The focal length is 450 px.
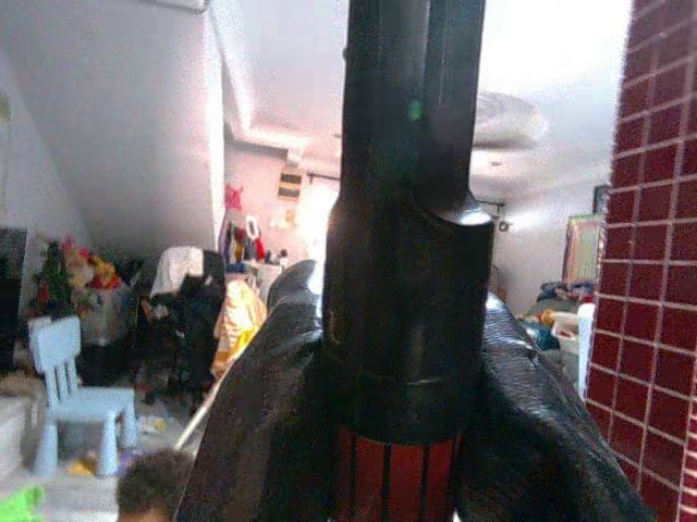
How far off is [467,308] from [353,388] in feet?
0.061

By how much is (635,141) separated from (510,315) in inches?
26.65

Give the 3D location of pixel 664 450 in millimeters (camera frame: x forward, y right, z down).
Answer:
(518, 366, 224)

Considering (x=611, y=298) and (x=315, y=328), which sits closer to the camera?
(x=315, y=328)

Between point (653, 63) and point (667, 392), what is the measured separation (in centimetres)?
43.2

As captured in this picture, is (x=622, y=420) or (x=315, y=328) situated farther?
(x=622, y=420)

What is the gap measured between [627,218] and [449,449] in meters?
0.664

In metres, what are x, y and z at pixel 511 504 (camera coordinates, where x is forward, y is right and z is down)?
(0.056, 0.020, 0.031)

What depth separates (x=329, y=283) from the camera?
0.061 metres

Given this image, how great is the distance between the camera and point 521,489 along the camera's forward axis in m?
0.055

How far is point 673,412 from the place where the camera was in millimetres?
515

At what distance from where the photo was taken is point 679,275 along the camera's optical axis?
0.530m

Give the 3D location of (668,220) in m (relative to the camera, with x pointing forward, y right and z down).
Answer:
(0.550, 0.394, -0.049)

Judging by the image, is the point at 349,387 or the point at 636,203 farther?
the point at 636,203

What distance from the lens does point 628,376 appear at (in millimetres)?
577

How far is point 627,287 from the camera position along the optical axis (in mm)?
597

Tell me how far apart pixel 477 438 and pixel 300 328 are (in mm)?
30

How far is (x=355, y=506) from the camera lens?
6.6 centimetres

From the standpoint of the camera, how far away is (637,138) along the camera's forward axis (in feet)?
2.002

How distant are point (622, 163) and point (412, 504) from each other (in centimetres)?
70.1

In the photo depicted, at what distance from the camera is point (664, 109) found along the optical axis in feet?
1.889
